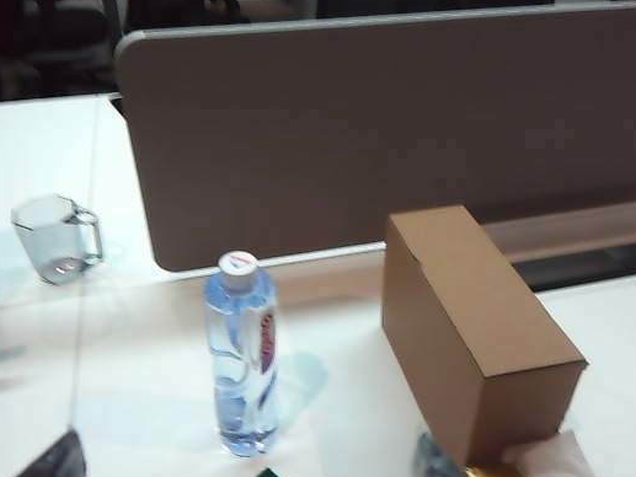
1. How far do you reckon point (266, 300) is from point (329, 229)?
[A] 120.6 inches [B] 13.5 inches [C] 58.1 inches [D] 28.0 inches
[B] 13.5 inches
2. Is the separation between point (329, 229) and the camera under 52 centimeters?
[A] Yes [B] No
[B] No
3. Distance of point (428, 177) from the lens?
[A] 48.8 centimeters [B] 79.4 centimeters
[B] 79.4 centimeters
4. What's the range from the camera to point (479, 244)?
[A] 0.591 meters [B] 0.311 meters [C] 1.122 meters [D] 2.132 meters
[A] 0.591 meters
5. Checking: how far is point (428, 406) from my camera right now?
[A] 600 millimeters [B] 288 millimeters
[A] 600 millimeters
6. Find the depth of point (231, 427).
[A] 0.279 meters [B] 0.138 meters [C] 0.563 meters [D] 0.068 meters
[C] 0.563 meters
